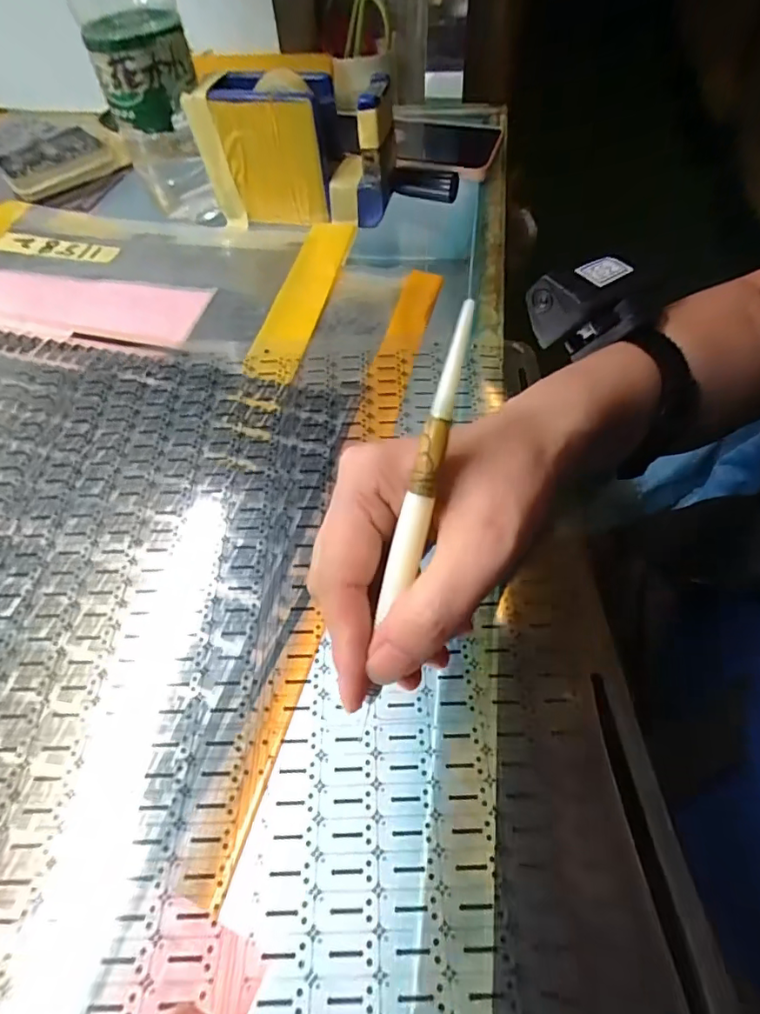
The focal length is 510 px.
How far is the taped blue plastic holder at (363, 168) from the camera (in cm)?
36.1
